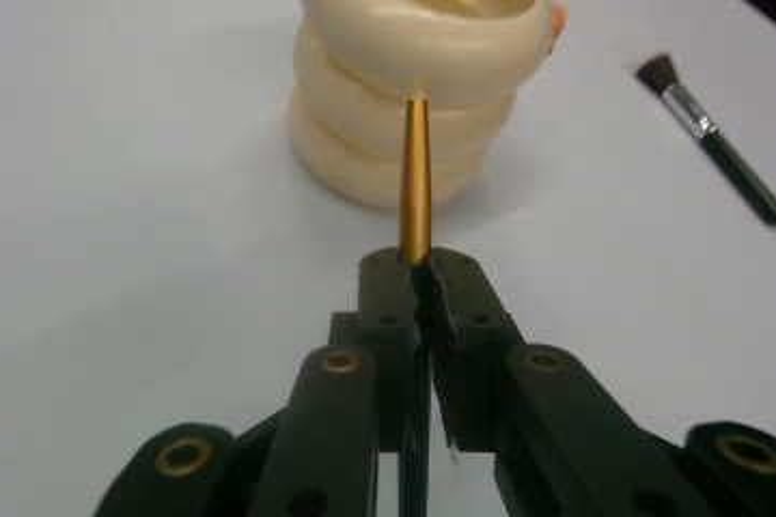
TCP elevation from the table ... 8.3 cm
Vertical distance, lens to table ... 18.0 cm
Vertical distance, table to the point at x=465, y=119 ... 6.1 cm
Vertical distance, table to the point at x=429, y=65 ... 8.4 cm
